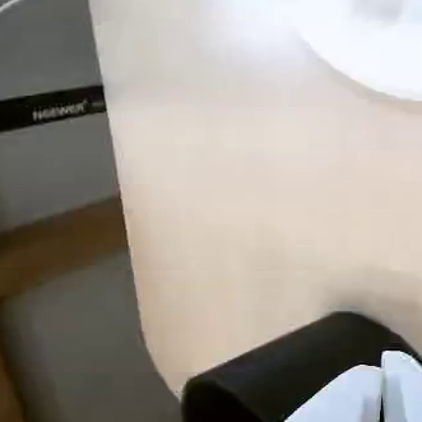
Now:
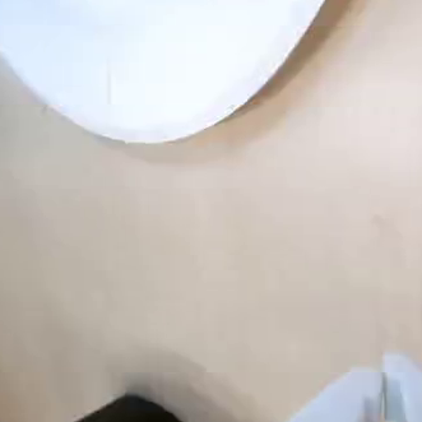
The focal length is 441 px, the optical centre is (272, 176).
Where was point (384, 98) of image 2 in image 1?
out of view
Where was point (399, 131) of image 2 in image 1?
out of view
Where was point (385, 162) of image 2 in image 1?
out of view
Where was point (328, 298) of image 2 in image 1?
out of view
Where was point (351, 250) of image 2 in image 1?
out of view
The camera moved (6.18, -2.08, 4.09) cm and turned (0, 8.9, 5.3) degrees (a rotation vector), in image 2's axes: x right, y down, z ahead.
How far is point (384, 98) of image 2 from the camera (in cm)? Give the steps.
Match in image 1: out of view, so can't triangulate
Estimated depth: about 9.8 cm
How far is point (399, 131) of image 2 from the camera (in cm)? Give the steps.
Match in image 1: out of view, so can't triangulate
Estimated depth: about 9.9 cm
